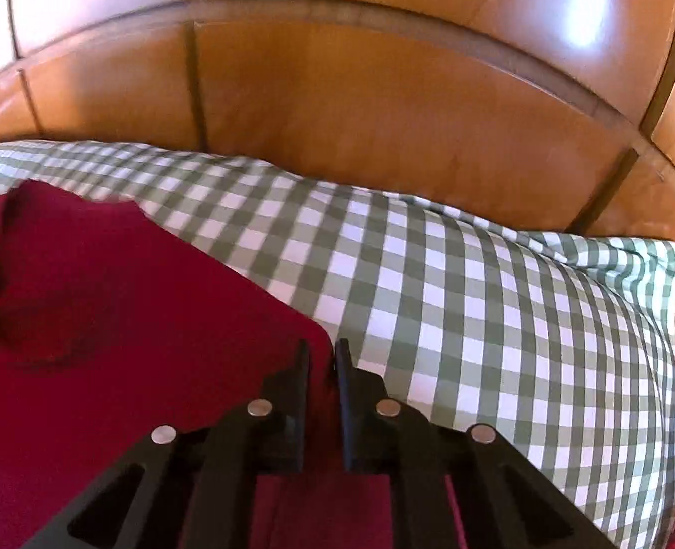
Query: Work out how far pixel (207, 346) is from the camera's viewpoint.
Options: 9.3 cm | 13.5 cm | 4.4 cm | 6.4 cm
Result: 13.5 cm
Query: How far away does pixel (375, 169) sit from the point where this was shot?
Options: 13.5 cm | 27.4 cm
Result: 27.4 cm
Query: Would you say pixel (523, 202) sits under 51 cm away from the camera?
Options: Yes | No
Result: Yes
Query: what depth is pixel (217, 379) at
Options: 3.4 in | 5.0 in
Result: 5.0 in
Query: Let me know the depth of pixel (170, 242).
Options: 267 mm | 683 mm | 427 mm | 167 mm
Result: 167 mm
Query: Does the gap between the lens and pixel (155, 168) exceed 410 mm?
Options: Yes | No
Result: No
